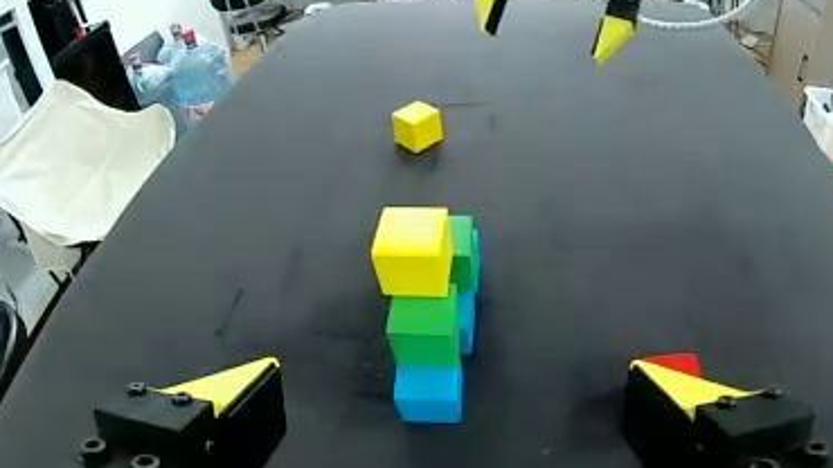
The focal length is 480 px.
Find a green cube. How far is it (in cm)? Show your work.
Position in the image: (422, 329)
Edge pixels: (388, 333), (458, 329)
Size in the image = √((458 − 388)² + (333 − 329)²) = 70 px
Real size ≈ 3.1 cm
Depth = focal length × real size ÷ size in the image = 480 × 3.1 ÷ 70 = 21.3 cm
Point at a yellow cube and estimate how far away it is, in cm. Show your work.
Position in the image: (413, 250)
Edge pixels: (411, 208), (411, 295)
Size in the image = 295 − 208 = 87 px
Real size ≈ 4.0 cm
Depth = focal length × real size ÷ size in the image = 480 × 4.0 ÷ 87 = 22.1 cm
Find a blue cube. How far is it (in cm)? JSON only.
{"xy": [426, 392], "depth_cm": 21.0}
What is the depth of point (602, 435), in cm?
21.2
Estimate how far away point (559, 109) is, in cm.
44.9
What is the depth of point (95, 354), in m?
0.26
